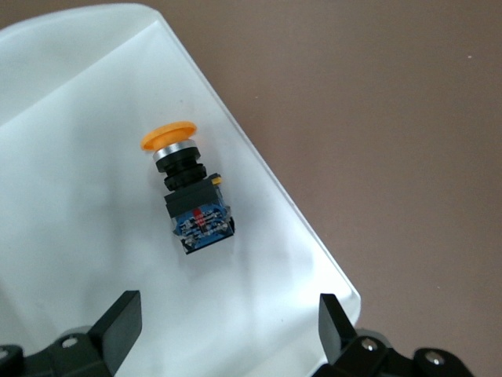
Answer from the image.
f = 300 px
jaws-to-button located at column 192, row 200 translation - left by 2.6 centimetres, up by 5.0 centimetres, forward by 3.2 centimetres
